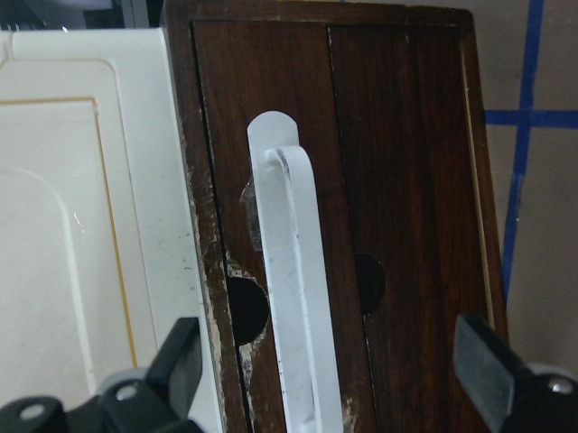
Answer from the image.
After a 13 centimetres push forward along its pointing axis, is the end effector still shy of the long white bar handle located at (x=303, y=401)? Yes or no? Answer: No.
on the wrist cam picture how far up or down is the long white bar handle from where the fingers aim
(Unit: cm) Answer: Down: 8.3 centimetres.
Find the left/right offset of the long white bar handle relative to the tips of the gripper. (Unit: cm) Answer: Left: 0.9 centimetres.
